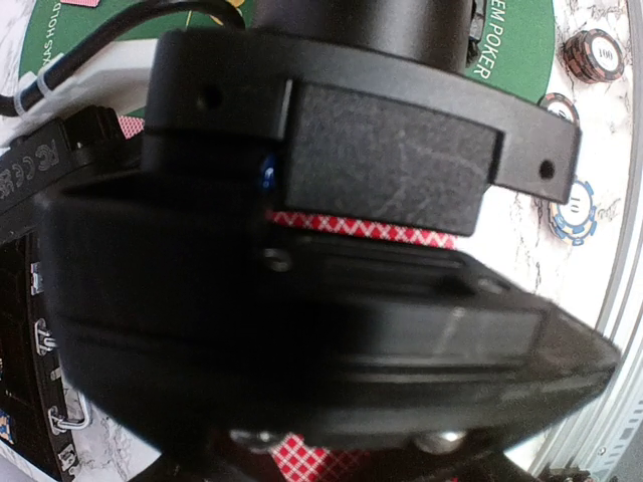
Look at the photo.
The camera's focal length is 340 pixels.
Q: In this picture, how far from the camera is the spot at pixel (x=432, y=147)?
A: 41 mm
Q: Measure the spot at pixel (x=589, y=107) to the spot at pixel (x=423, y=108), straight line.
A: 250 mm
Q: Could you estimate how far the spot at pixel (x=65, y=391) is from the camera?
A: 249 mm
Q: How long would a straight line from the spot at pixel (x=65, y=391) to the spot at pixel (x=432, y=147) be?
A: 380 mm
